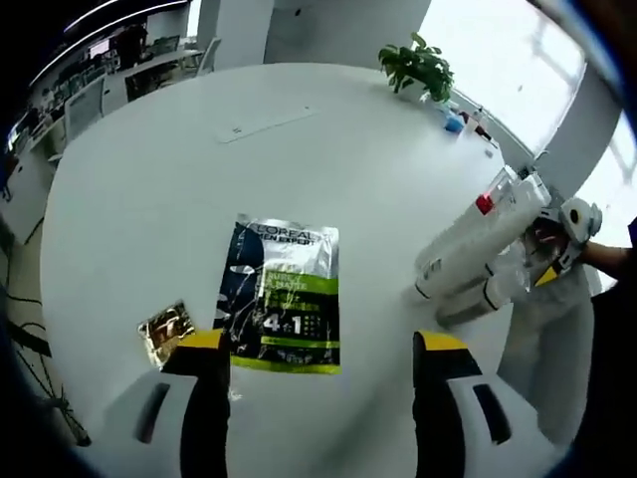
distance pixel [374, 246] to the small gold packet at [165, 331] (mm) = 252
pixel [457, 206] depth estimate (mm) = 355
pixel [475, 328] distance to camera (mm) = 217
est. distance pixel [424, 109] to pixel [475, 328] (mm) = 946
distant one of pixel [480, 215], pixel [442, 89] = pixel [442, 89]
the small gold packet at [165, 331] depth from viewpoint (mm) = 145
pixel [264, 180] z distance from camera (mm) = 273
